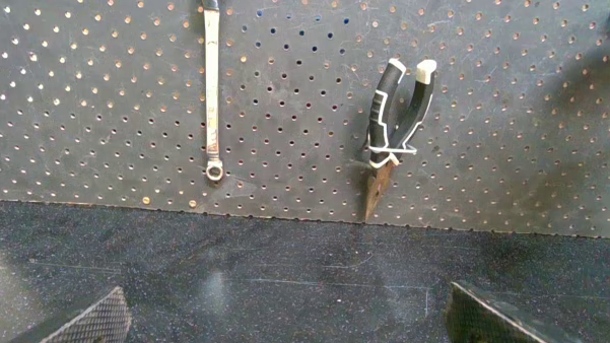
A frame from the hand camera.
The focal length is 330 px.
(1) Is the wrench near (214, 156) on the left or right of the gripper as seen in the photo? Reply in plain English.
Solution: From the hand's current position, the wrench near (214, 156) is to the left.
(2) How far past the fingertips, in the pointing direction, is the wrench near (214, 156)? Reply in plain English.
Solution: For the fingertips to be even with the wrench near (214, 156), the arm must advance 24.6 centimetres.
(3) Do we move right or left to line up with the pegboard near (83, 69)? Reply in plain English.
Solution: The pegboard lies to the gripper's left.
(4) What advance is still needed to bring the fingertips level with the pegboard? Reply in plain English.
Solution: Along where the gripper points, the separation between its tips and the pegboard is 24.3 centimetres.
